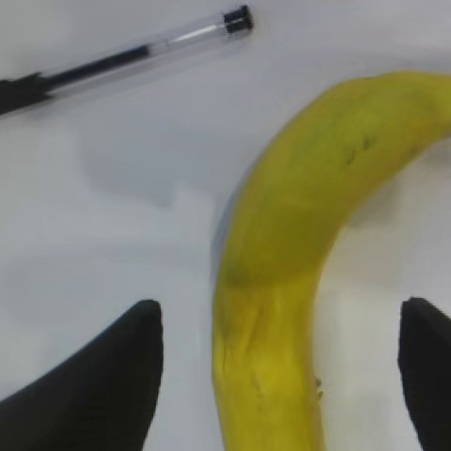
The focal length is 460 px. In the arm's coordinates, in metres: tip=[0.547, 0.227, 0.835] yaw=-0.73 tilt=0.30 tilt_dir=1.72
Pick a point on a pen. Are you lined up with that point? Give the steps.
Pen: at (110, 60)
Going straight down, the gripper lands at: (294, 302)
Offset right in the picture ≈ -0.078 m
Offset up in the picture ≈ 0.077 m
Picture right, in the arm's axes = (cos(yaw), sin(yaw)) = (cos(-0.73), sin(-0.73)) = (0.745, -0.667)
Picture up, in the arm's axes = (-sin(yaw), cos(yaw)) = (0.667, 0.745)
Move = offset right × picture right + offset up × picture up = -0.078 × (0.745, -0.667) + 0.077 × (0.667, 0.745) = (-0.007, 0.109) m
Goal = tip + move = (0.547, 0.227) + (-0.007, 0.109) = (0.540, 0.336) m
Length of the move = √((-0.007)² + 0.109²) = 0.109 m
Lined up (within 0.02 m)? 0.109 ≥ 0.02, so no
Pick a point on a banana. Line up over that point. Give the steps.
Banana: at (298, 226)
Going straight down, the gripper lands at: (294, 302)
Offset right in the picture ≈ 0.001 m
Offset up in the picture ≈ 0.023 m
Picture right, in the arm's axes = (cos(yaw), sin(yaw)) = (cos(-0.73), sin(-0.73)) = (0.745, -0.667)
Picture up, in the arm's axes = (-sin(yaw), cos(yaw)) = (0.667, 0.745)
Move = offset right × picture right + offset up × picture up = 0.001 × (0.745, -0.667) + 0.023 × (0.667, 0.745) = (0.016, 0.016) m
Goal = tip + move = (0.547, 0.227) + (0.016, 0.016) = (0.563, 0.243) m
Length of the move = √(0.016² + 0.016²) = 0.023 m
Lined up before the move (within 0.02 m)? 0.023 ≥ 0.02, so no
